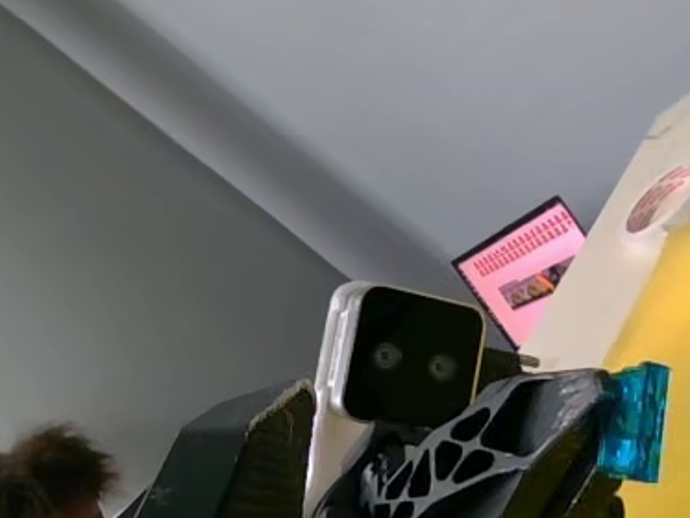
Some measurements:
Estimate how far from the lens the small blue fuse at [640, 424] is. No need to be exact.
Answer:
about 11 centimeters
